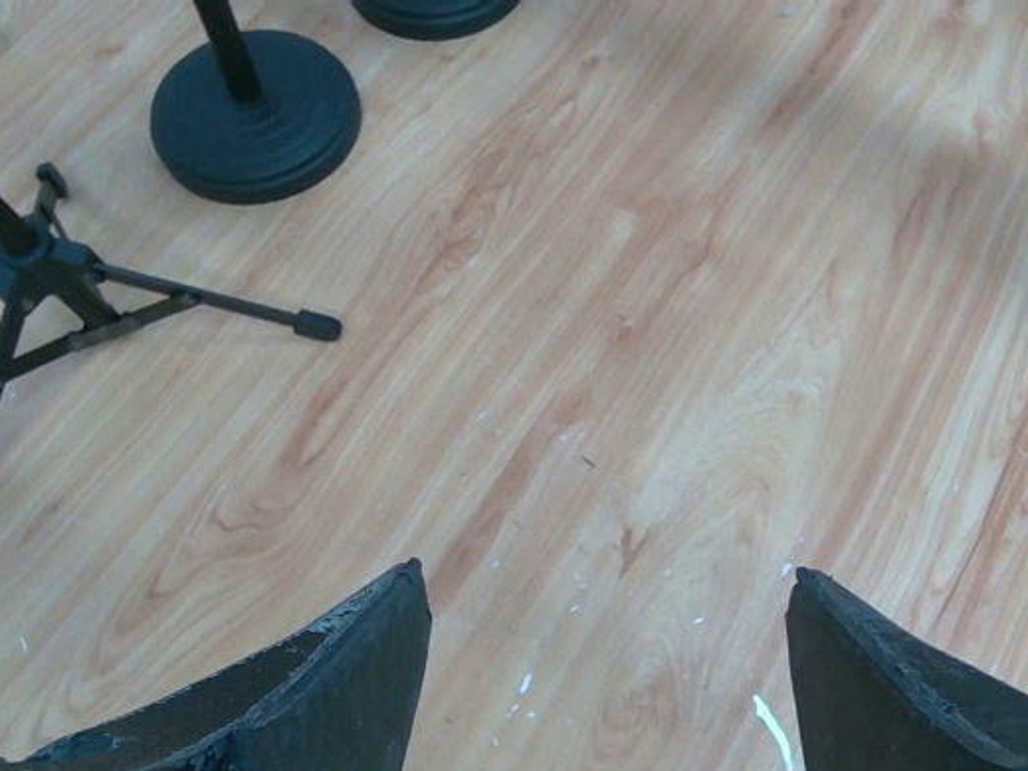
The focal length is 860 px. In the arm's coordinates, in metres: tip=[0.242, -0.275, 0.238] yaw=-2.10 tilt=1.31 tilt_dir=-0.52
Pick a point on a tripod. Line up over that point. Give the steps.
Tripod: pixel (30, 266)
Spot straight below the gripper: (622, 745)
Error right in the picture: about -0.245 m
Error up in the picture: about 0.178 m
Picture right, in the arm's axes = (cos(yaw), sin(yaw)) = (cos(-2.10), sin(-2.10)) = (-0.505, -0.863)
Picture up, in the arm's axes = (-sin(yaw), cos(yaw)) = (0.863, -0.505)
Move = error right * picture right + error up * picture up = -0.245 * (-0.505, -0.863) + 0.178 * (0.863, -0.505) = (0.277, 0.122) m
Goal = tip + move = (0.242, -0.275) + (0.277, 0.122) = (0.519, -0.153) m
Distance to move = sqrt(0.277^2 + 0.122^2) = 0.303 m
Lined up before moving (within 0.02 m)? 0.303 >= 0.02, so no
